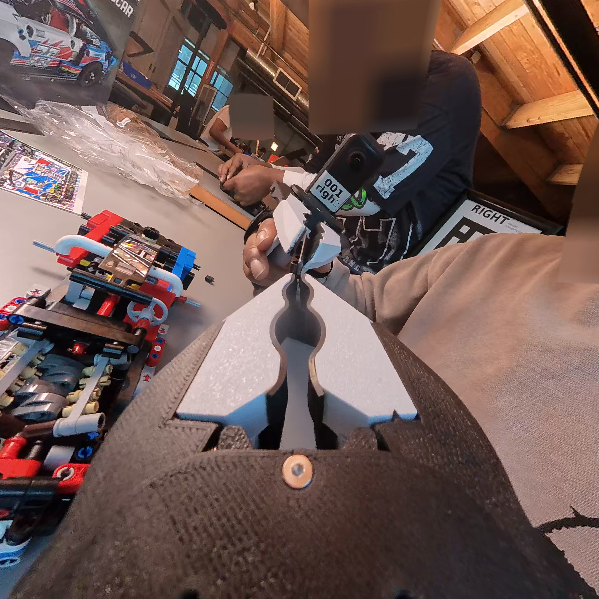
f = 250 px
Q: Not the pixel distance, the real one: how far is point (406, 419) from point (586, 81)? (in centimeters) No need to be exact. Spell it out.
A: Three hundred seventy-nine centimetres
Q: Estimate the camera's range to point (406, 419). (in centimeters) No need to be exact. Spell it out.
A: Six centimetres
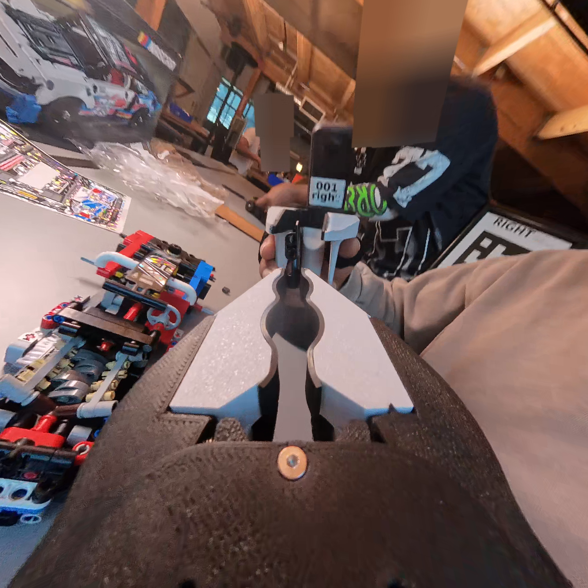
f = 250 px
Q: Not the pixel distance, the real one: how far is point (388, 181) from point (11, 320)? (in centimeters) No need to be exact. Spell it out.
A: Seventy centimetres
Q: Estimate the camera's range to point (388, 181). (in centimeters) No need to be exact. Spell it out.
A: Sixty-two centimetres
